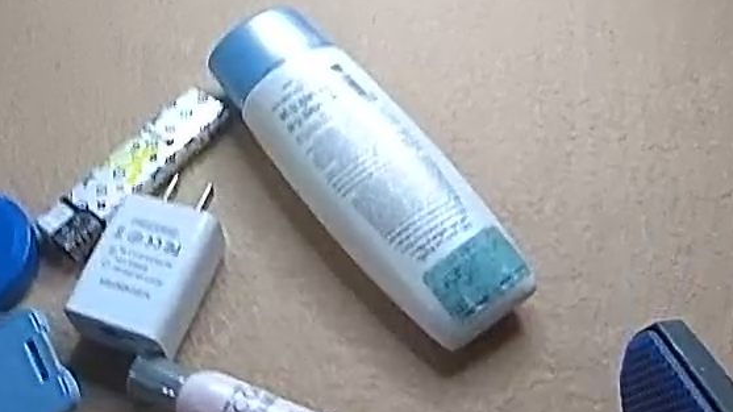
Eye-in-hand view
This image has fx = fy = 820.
Operator: Using clock directions with 12 straight ahead, is the white charger nearer 9 o'clock or 3 o'clock for someone behind the camera facing the same way?
Robot: 9 o'clock
Operator: Where should a robot be, left or right of the white charger, to push it away from the side edge of the picture it's nearest?
Robot: left
Operator: Using top-left origin pixel coordinates, which of the white lotion bottle located at [371, 175] or the white charger has the minimum vertical coordinate?
Robot: the white lotion bottle
